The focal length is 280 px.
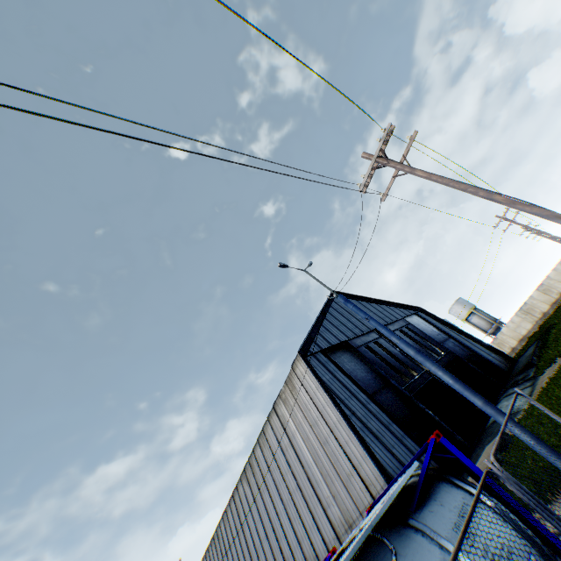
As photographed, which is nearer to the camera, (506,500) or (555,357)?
(506,500)

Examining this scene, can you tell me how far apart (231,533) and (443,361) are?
86.2 feet

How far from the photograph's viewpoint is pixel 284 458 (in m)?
20.5

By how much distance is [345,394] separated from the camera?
18312 mm

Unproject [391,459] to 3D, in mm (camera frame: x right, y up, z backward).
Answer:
(5967, -9646, -15094)

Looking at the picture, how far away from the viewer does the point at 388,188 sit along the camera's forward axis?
32.2ft

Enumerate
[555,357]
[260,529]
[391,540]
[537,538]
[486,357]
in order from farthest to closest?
[486,357], [260,529], [555,357], [537,538], [391,540]

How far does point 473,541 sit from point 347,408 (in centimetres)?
1389

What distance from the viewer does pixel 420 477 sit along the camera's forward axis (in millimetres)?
4910

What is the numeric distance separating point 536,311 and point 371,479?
4699 centimetres

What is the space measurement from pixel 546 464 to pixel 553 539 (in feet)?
21.2

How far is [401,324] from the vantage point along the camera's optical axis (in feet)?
98.3

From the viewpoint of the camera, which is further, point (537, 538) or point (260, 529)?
point (260, 529)

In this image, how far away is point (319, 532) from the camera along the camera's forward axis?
1709 cm

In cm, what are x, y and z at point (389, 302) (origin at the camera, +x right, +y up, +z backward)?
(1333, -273, -3425)

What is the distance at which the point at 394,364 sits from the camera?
22969 mm

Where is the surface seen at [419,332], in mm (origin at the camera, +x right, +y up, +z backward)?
(14705, -5520, -29688)

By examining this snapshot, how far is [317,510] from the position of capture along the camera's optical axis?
1747cm

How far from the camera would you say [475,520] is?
4340 millimetres

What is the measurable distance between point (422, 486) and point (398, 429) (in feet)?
46.9

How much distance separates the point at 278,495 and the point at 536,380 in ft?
68.5

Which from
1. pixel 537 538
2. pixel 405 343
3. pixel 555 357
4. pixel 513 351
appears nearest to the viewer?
pixel 537 538
